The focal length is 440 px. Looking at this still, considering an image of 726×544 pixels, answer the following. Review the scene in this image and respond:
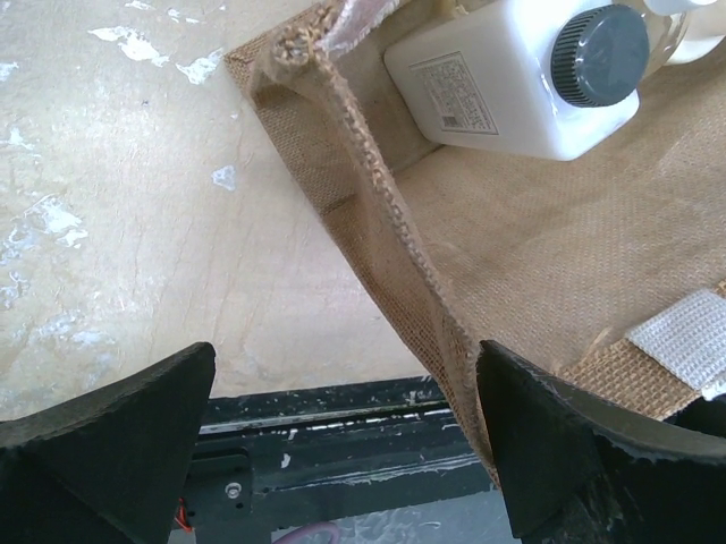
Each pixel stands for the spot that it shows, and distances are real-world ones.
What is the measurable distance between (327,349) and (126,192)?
0.193 meters

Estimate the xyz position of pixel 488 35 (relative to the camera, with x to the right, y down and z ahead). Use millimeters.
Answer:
(51, -101, 184)

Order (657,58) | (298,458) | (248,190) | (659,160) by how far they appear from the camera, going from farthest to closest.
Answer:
(298,458), (248,190), (659,160), (657,58)

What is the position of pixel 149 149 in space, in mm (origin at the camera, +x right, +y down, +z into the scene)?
(-145, -84, 290)

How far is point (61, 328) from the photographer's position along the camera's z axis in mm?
312

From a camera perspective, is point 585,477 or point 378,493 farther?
point 378,493

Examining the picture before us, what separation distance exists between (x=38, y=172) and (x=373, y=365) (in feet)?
0.936

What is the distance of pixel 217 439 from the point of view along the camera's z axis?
0.373 meters

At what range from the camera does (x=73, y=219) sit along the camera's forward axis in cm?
29.1

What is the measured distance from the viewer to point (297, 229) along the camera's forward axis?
33.5 centimetres

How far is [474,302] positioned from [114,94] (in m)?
0.255

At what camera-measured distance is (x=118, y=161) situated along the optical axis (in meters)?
0.288

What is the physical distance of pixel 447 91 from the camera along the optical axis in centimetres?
24.5

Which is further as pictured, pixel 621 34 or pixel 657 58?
pixel 657 58

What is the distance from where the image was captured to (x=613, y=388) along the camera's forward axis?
0.632ft

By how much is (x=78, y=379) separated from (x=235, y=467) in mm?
144

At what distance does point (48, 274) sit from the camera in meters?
0.298

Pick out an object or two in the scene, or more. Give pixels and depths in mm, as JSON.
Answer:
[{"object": "squarish bottle", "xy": [509, 85], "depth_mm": 193}]
